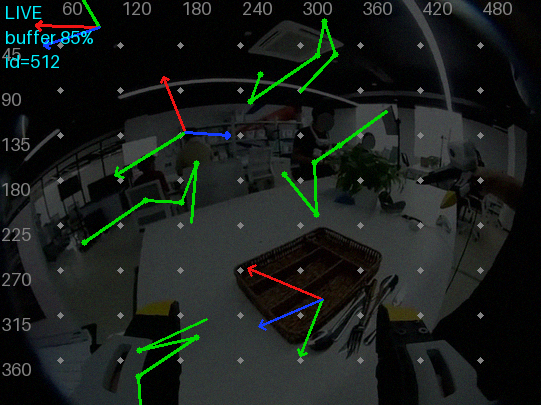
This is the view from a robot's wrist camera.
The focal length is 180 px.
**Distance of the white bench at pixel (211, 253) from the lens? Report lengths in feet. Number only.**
1.9

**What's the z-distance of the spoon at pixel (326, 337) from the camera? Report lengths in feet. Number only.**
0.9

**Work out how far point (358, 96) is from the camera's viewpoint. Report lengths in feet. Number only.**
14.0

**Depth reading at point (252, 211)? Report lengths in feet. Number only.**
3.0

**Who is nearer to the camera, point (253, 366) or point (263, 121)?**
point (253, 366)

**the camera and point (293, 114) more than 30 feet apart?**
no

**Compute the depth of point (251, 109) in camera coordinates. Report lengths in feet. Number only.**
13.9

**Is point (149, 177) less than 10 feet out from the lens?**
yes

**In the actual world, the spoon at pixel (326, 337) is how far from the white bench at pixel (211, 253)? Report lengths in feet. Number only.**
1.5

